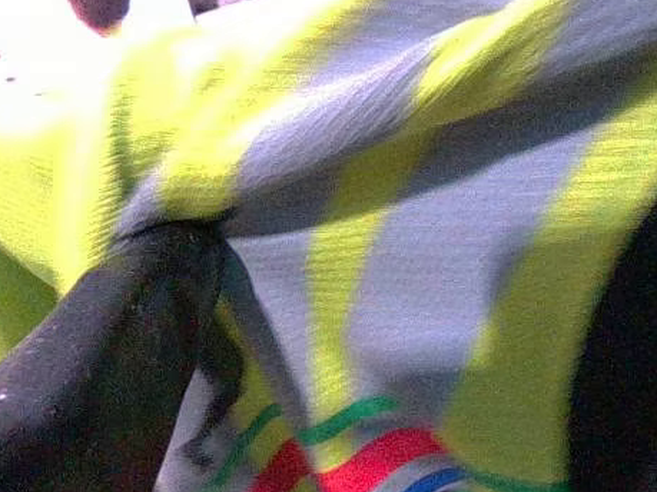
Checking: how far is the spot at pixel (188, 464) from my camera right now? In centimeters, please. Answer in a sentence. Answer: The spot at pixel (188, 464) is at a depth of 11 centimeters.
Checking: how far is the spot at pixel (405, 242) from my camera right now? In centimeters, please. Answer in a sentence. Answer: The spot at pixel (405, 242) is at a depth of 8 centimeters.
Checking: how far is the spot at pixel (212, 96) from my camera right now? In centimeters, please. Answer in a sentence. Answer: The spot at pixel (212, 96) is at a depth of 9 centimeters.
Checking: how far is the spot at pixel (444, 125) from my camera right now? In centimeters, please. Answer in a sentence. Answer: The spot at pixel (444, 125) is at a depth of 7 centimeters.
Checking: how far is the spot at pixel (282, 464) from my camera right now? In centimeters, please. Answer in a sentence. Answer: The spot at pixel (282, 464) is at a depth of 12 centimeters.
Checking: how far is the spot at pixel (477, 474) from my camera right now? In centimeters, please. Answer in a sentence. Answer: The spot at pixel (477, 474) is at a depth of 9 centimeters.
